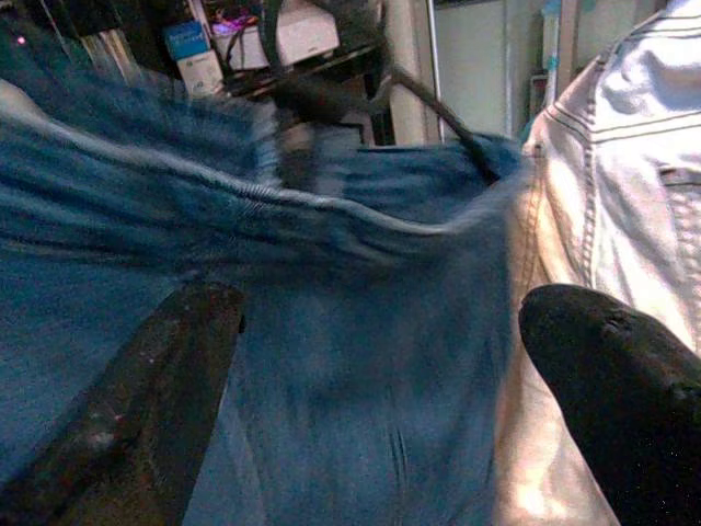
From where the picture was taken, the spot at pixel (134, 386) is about 0.061 meters away.
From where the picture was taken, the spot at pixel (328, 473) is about 0.199 meters away.
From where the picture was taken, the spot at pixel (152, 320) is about 0.074 meters away.
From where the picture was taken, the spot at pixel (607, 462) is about 0.075 meters away.
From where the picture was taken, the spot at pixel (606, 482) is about 0.076 meters away.
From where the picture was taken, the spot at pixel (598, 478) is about 0.078 meters away.
